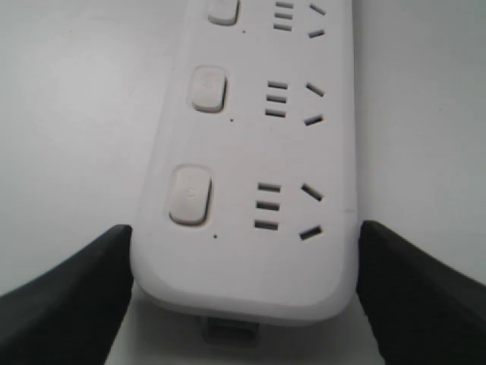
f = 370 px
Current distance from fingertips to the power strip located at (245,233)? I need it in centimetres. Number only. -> 1.4
